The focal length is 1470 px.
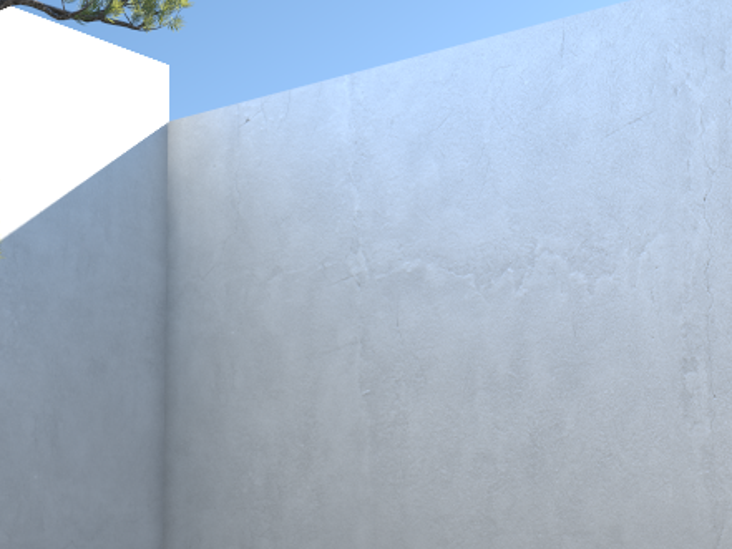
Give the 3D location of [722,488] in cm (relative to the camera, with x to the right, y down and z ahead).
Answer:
(113, 67, 453)

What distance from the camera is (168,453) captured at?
20.3 feet

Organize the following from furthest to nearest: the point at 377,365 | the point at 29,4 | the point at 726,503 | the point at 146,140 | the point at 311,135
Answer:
the point at 146,140 > the point at 311,135 > the point at 377,365 > the point at 726,503 > the point at 29,4

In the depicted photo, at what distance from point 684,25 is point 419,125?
113 centimetres

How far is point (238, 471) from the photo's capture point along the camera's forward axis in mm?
5918

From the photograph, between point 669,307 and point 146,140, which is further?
point 146,140

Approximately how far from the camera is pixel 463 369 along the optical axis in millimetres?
5275

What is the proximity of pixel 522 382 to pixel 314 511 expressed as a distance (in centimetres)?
105

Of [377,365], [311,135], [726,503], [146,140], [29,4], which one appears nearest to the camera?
[29,4]

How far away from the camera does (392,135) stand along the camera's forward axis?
5670 millimetres

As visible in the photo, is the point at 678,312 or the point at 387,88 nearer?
the point at 678,312

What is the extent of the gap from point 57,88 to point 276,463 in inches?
67.4

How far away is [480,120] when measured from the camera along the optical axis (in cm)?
541

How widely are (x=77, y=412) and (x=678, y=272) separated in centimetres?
249

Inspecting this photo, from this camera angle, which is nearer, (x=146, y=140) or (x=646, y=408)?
(x=646, y=408)

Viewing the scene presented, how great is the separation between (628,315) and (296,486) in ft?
5.18

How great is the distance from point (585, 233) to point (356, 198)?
107 cm

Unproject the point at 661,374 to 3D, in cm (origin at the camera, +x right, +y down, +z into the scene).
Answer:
(97, 32, 474)

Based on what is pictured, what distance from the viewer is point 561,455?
4941 millimetres

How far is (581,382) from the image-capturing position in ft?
16.2

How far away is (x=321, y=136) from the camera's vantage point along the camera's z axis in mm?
5911

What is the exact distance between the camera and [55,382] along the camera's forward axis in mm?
5849

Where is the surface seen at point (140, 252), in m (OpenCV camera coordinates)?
(-0.92, -0.08, 6.28)
